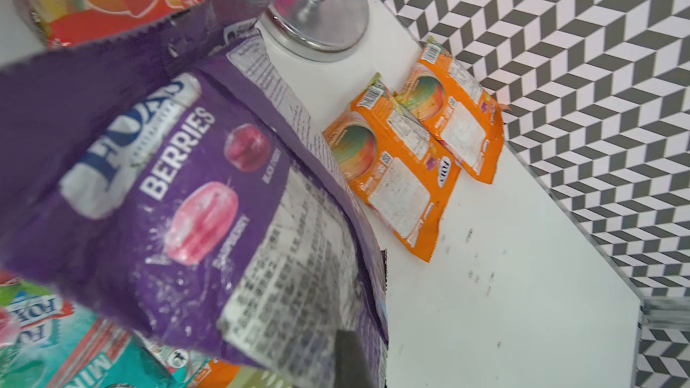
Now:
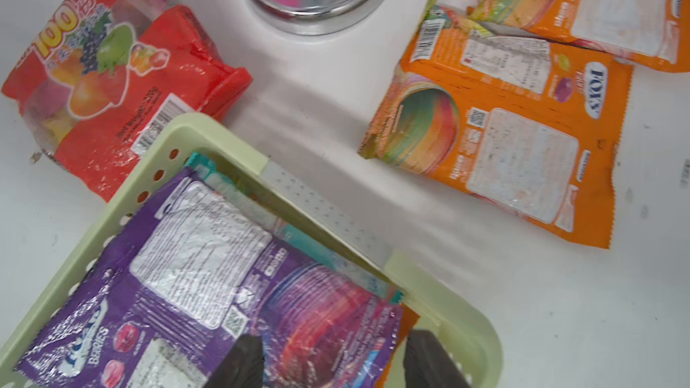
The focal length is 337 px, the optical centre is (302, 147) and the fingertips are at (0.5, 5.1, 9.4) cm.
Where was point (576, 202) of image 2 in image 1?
[419, 230]
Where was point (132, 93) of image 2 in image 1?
[154, 15]
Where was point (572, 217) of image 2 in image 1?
[416, 238]
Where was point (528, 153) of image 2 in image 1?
[406, 191]
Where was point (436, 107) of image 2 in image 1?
[365, 141]
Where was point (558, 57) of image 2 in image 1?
[432, 145]
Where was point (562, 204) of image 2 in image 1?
[413, 229]
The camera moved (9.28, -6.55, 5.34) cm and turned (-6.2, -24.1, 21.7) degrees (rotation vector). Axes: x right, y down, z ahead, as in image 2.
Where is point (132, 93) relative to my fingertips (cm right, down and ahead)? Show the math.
In image 1: (154, 15)
Lens distortion: small
Corrected for the turn = (154, 15) rotated by (6.2, 24.1, -21.7) degrees = (258, 24)
Shift in x = 258 - 132 = 126 px
Pixels from centre = 258 - 302 = -44 px
Depth = (focal length * move right - pixels from centre * move ahead) / shift = (337 * 9.28 - (-44) * 5.34) / 126 = (3127.36 - (-234.96)) / 126 = 3362.32 / 126 = 26.7 cm
Right of the camera: about -13.5 cm
Down from the camera: about -4.0 cm
Offset = (right, down, depth) - fingertips = (-13.5, -4.0, 26.7) - (0.5, 5.1, 9.4) = (-14.0, -9.1, 17.3) cm
Is that point where the fingertips would close? no
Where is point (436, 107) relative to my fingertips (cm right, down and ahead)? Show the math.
In image 1: (365, 141)
Lens distortion: small
Corrected for the turn = (365, 141) rotated by (6.2, 24.1, -21.7) degrees = (517, 42)
Shift in x = 517 - 436 = 81 px
Pixels from centre = 517 - 302 = 215 px
Depth = (focal length * move right - pixels from centre * move ahead) / shift = (337 * 9.28 - 215 * 5.34) / 81 = (3127.36 - 1148.1) / 81 = 1979.26 / 81 = 24.4 cm
Right of the camera: about 9.7 cm
Down from the camera: about -2.7 cm
Offset = (right, down, depth) - fingertips = (9.7, -2.7, 24.4) - (0.5, 5.1, 9.4) = (9.2, -7.8, 15.0) cm
Is that point where the fingertips would close? no
